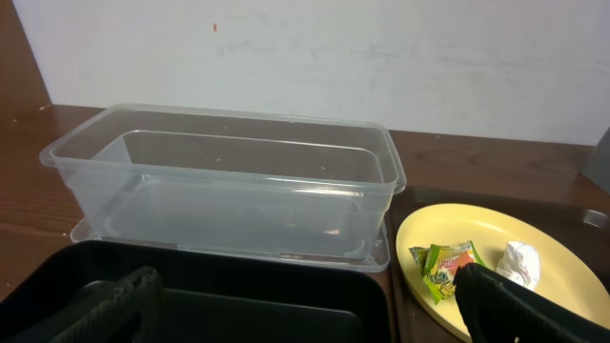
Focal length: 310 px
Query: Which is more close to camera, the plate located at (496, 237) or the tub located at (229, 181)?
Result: The tub
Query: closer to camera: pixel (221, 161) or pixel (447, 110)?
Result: Pixel (221, 161)
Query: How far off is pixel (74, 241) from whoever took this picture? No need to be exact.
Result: ~0.32 metres
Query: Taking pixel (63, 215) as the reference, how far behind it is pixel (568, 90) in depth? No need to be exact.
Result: ~0.20 metres
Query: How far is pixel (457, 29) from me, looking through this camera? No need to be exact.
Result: ~0.51 metres
